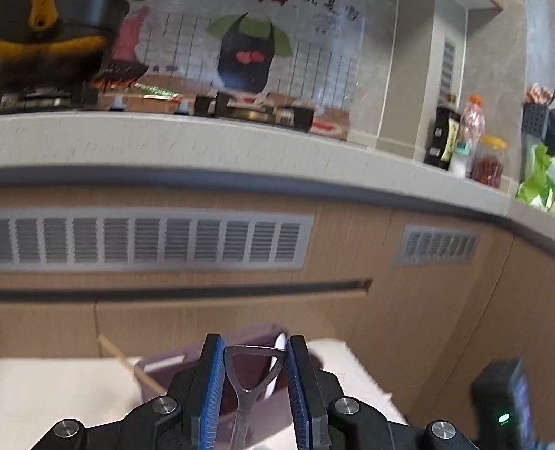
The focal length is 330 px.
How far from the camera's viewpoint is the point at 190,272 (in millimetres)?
399

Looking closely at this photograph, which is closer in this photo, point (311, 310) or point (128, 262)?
point (128, 262)

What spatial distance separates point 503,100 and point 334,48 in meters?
0.594

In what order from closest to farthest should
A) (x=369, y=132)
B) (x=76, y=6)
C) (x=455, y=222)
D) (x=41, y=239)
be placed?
(x=41, y=239) → (x=76, y=6) → (x=455, y=222) → (x=369, y=132)

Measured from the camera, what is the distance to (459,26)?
0.898 metres

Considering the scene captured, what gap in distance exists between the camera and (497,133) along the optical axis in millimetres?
865

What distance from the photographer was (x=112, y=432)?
0.193 feet

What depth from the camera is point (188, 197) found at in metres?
0.369

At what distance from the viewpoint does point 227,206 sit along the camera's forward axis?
0.393 meters

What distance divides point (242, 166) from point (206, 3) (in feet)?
2.358

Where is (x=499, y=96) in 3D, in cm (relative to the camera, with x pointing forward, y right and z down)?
(84.4, 75.3, -45.1)

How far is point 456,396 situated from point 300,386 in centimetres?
94.2

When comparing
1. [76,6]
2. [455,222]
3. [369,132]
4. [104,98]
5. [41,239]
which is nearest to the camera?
[41,239]

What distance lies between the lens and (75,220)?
31.7 centimetres

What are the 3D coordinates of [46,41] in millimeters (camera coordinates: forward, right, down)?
(344, -341, -296)

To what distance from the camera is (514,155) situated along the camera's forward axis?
82.9cm

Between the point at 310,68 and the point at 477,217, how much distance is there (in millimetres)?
668

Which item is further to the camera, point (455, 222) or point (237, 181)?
point (455, 222)

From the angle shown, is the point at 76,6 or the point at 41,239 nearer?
the point at 41,239

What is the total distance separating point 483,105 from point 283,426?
1128 millimetres

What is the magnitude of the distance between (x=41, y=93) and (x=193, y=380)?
1.901 ft

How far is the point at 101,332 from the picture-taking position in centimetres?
37.3

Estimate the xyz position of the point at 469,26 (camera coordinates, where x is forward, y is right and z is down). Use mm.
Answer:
(899, 735, -770)
